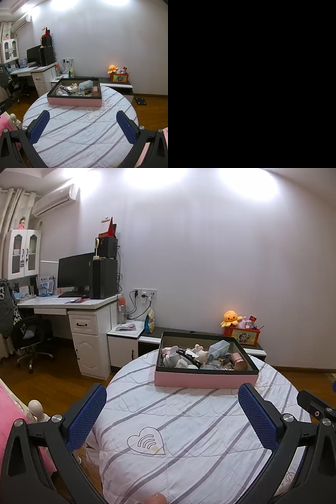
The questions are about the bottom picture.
the orange plush octopus near (230, 318)/the long black hair clip near (189, 356) farther from lens = the orange plush octopus
the red printed box near (246, 336) camera depth = 5 feet
distance from camera to pixel (72, 309) = 4 feet
camera-to-black monitor near (77, 274) distance = 5 feet
range to pixel (47, 268) = 5 feet
